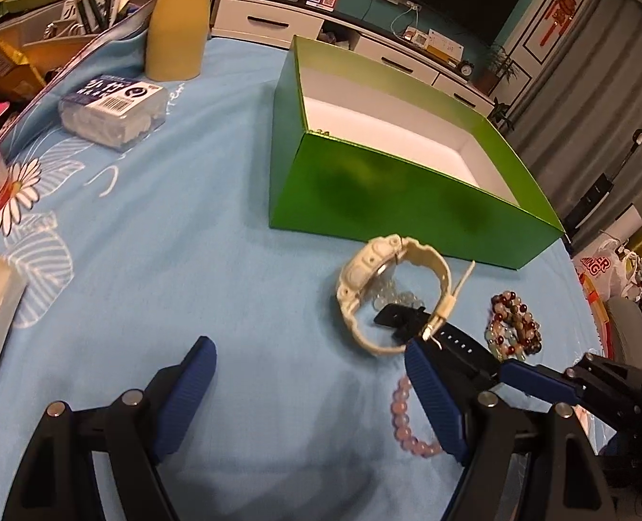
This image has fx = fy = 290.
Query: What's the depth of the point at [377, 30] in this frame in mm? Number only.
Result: 1332
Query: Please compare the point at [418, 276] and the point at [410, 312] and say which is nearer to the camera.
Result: point at [410, 312]
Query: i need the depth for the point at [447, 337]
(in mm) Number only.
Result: 153
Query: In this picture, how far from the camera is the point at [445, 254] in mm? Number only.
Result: 226
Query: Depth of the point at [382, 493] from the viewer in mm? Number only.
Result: 112
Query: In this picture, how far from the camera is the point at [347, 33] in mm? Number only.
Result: 1392
